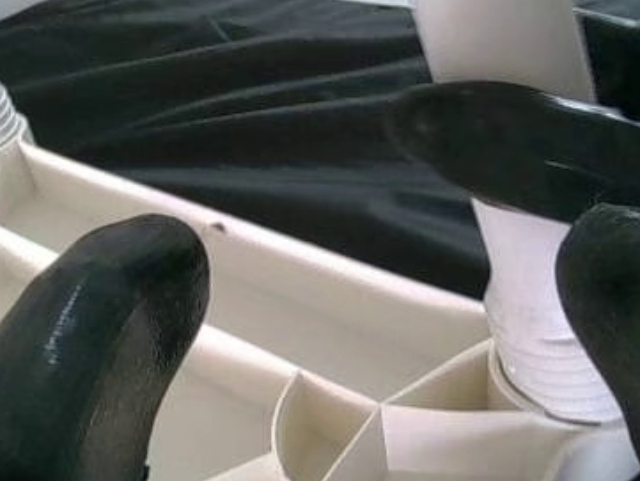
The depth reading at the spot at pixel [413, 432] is 20.6 centimeters.
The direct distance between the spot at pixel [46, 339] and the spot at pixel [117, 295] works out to 1.0 centimeters.
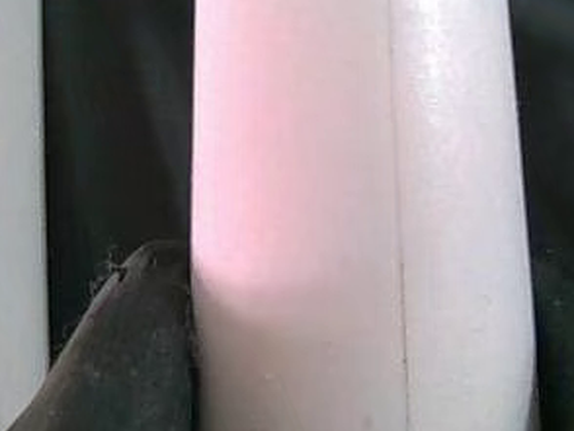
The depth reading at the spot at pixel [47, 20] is 19.0 centimeters.
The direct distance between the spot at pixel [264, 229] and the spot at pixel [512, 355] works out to 2.5 centimeters.
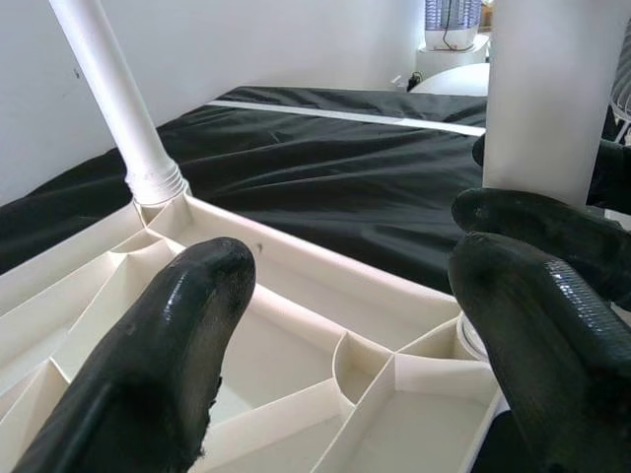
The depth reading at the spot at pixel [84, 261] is 30.4 centimeters.
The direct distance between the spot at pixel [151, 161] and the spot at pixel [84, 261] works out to 9.7 centimeters.
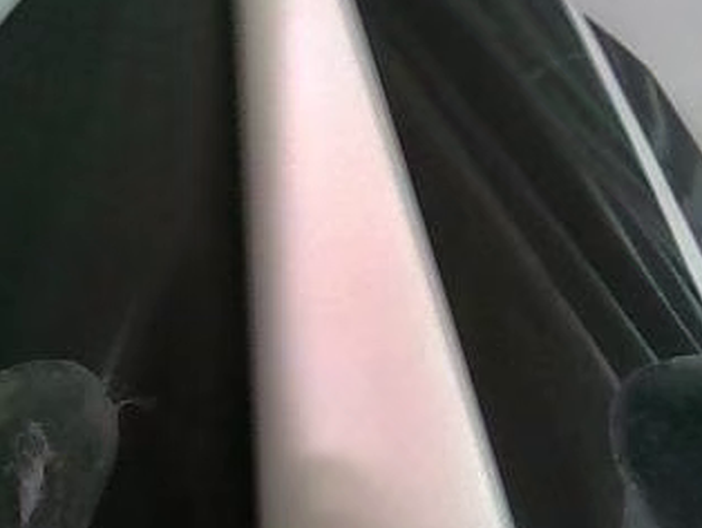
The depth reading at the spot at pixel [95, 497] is 9.2 centimeters.
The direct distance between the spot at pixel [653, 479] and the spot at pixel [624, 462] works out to 0.6 centimeters.
